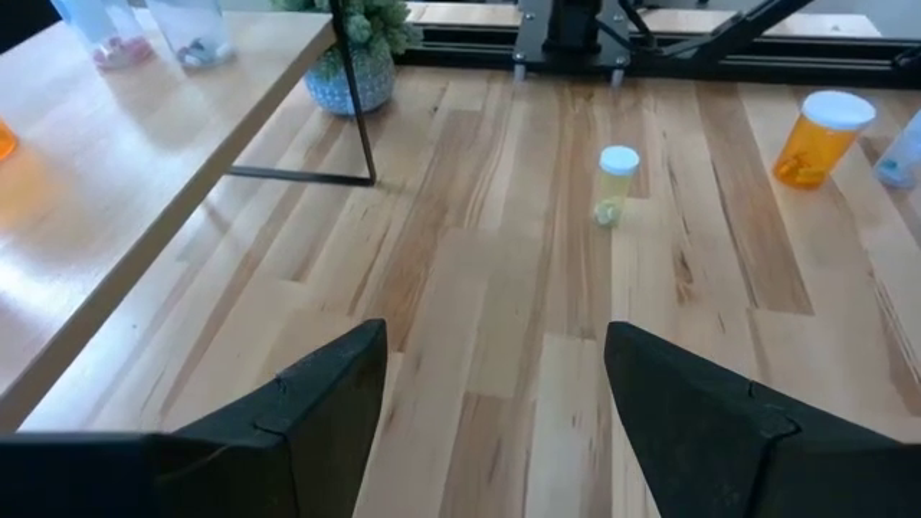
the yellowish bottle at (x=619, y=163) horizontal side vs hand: right
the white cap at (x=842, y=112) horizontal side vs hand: right
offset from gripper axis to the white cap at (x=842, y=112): right by 26.9 centimeters and up by 4.4 centimeters
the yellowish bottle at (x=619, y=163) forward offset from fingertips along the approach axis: 23.0 centimeters
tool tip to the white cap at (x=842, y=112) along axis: 26.2 centimeters
